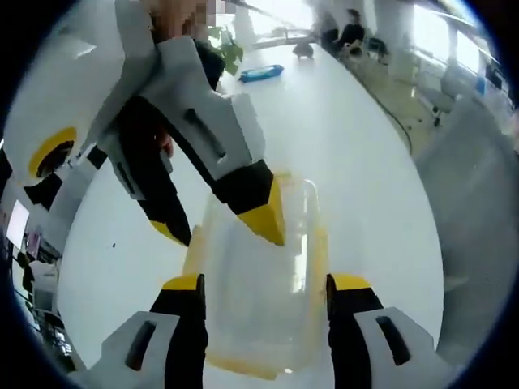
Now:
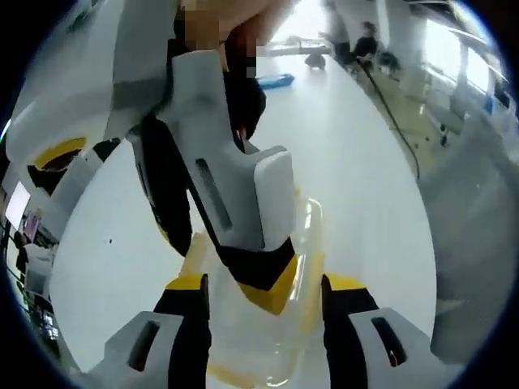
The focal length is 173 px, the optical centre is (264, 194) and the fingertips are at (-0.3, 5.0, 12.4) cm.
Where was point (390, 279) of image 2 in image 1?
[393, 269]
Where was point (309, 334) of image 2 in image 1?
[317, 325]
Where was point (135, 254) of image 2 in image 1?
[139, 255]
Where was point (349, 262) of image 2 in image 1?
[351, 254]
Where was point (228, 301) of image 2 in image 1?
[233, 291]
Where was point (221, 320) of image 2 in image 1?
[228, 312]
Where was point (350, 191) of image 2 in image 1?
[346, 176]
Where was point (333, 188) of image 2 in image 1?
[328, 173]
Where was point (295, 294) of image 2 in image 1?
[300, 285]
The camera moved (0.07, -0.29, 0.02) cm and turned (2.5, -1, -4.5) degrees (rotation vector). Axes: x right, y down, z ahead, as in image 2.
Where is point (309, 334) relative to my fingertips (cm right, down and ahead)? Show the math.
Match in image 1: (317, 325)
Lens distortion: too large to triangulate
Estimated depth ≈ 13.4 cm
Right of the camera ≈ 4.8 cm
Down from the camera ≈ 14.9 cm
From the fingertips = (right, down, depth) - fingertips = (4.8, 14.9, 13.4) - (-0.3, 5.0, 12.4) = (5.1, 9.9, 1.0) cm
Would closing now pinch that exact spot? no
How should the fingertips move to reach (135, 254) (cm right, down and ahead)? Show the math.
Match in image 1: (139, 255)
Lens distortion: too large to triangulate
Estimated depth ≈ 23.2 cm
Right of the camera ≈ -23.2 cm
Down from the camera ≈ 10.7 cm
From the fingertips = (right, down, depth) - fingertips = (-23.2, 10.7, 23.2) - (-0.3, 5.0, 12.4) = (-22.9, 5.7, 10.8) cm
Would closing now pinch that exact spot? no
